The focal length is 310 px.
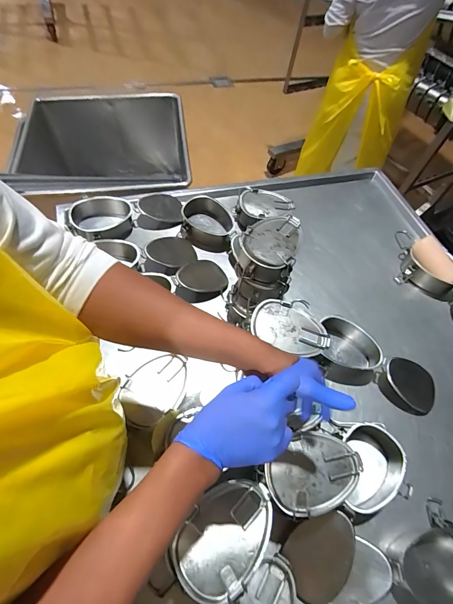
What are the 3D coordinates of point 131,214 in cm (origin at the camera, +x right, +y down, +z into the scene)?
(-27.3, -25.3, 90.3)

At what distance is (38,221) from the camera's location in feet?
1.057

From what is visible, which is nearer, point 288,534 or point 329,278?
point 288,534

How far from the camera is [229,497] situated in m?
0.496

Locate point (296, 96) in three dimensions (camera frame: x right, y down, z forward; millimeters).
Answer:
(531, -1567, 2378)

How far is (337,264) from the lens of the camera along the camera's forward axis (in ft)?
3.126

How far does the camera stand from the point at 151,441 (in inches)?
23.55

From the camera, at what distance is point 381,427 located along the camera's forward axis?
2.101 feet

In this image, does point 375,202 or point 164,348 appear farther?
point 375,202

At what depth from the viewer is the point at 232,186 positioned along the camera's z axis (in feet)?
3.378

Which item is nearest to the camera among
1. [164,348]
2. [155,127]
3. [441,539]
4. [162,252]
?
[164,348]

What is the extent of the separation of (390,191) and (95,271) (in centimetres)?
113.8

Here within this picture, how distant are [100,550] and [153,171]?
5.871 ft

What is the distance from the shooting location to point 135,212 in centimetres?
89.9

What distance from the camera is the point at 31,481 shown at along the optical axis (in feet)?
0.771

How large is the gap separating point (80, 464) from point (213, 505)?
0.903 feet

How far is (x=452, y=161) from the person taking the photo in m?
1.738

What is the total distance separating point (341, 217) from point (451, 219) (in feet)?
2.981

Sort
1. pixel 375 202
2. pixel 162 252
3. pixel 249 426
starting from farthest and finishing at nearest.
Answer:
pixel 375 202 > pixel 162 252 > pixel 249 426

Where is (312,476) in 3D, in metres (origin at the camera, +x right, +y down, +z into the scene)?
(0.143, 0.290, 0.518)

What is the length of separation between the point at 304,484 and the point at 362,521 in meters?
0.200

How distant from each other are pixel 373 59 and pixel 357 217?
78.1 cm

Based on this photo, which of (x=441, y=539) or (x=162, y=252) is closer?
(x=441, y=539)
